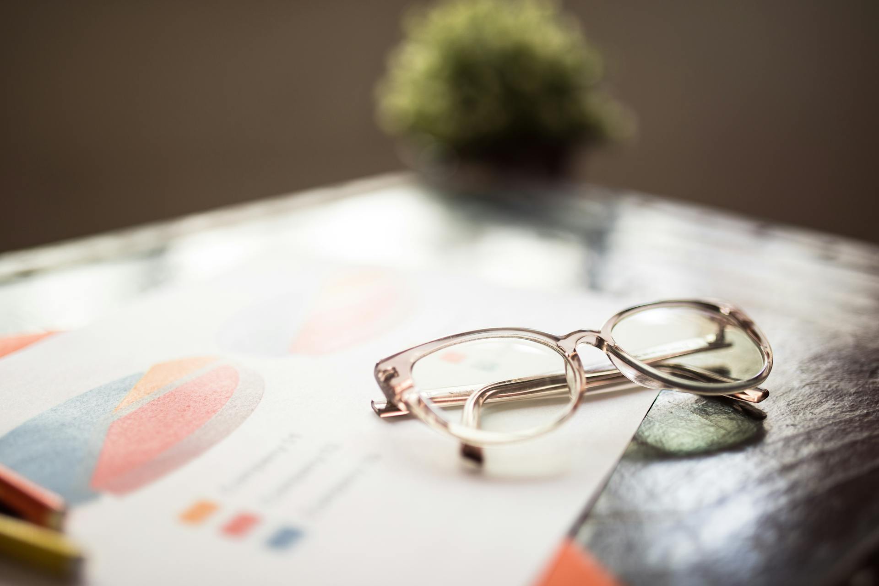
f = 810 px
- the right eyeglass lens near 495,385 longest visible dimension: 5.0cm
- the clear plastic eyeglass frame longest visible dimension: 12.5cm
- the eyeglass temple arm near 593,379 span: 12.3cm
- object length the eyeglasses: 12.9cm
